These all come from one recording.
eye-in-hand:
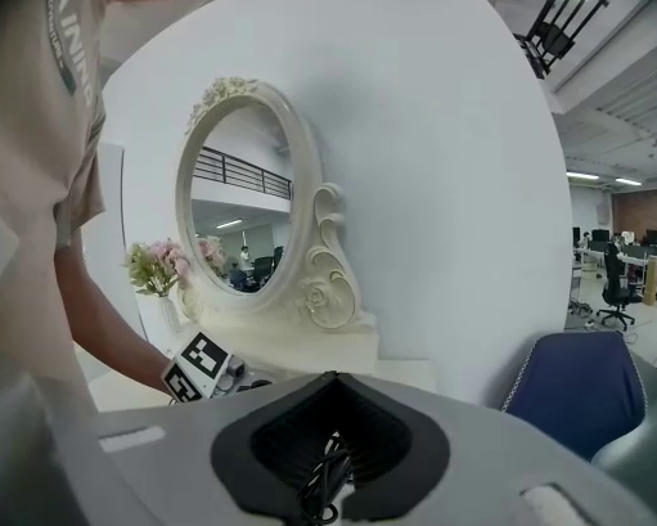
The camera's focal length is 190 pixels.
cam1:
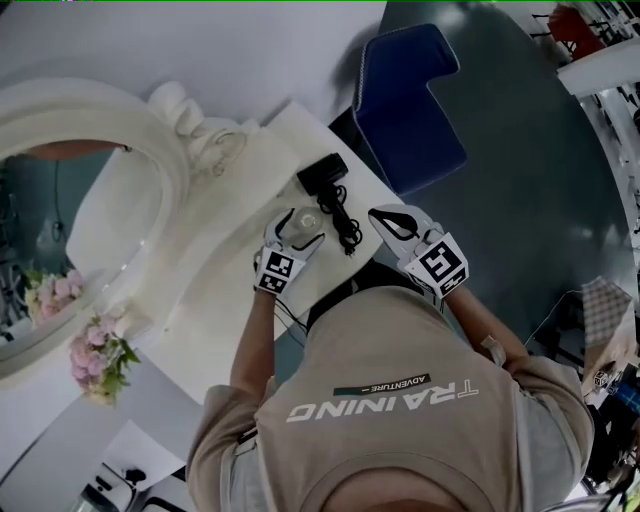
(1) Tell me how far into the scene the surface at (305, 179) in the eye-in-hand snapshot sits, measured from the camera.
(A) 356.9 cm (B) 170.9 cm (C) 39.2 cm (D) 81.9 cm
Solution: (C)
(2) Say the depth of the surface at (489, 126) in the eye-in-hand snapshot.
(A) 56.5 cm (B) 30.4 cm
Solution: (B)
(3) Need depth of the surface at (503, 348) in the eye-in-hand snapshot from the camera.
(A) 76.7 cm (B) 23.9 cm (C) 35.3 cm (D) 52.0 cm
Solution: (C)
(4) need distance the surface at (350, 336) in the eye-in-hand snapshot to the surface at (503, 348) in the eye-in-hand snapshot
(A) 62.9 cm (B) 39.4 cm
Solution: (B)
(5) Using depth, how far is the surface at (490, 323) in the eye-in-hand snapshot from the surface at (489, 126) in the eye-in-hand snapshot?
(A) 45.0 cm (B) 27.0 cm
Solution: (A)
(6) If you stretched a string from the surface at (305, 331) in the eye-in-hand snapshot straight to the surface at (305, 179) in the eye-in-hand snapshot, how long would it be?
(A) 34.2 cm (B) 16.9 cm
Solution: (A)
